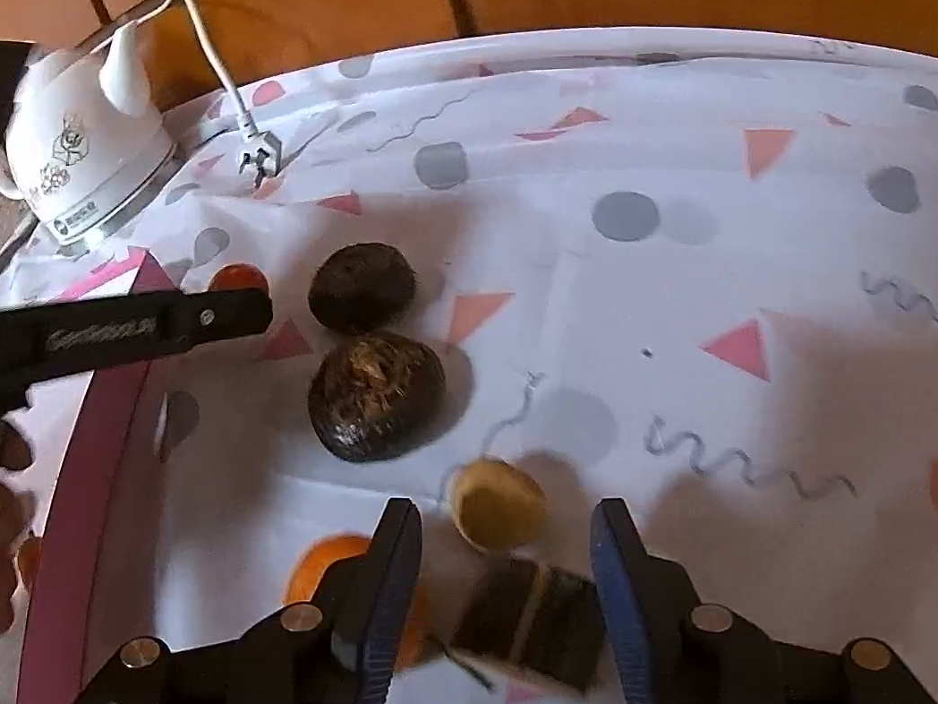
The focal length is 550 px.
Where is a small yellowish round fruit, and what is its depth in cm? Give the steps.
Position in the image: (494, 502)
Opposite edges: (453, 523), (541, 486)
Apparent size = √((541 - 453)² + (523 - 486)²) = 95 px
Physical size ≈ 2.6 cm
Depth = focal length · physical size / apparent size = 550 · 2.6 / 95 = 15.1 cm
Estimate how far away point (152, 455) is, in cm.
19.3
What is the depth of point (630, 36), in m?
0.320
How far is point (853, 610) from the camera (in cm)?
11.6
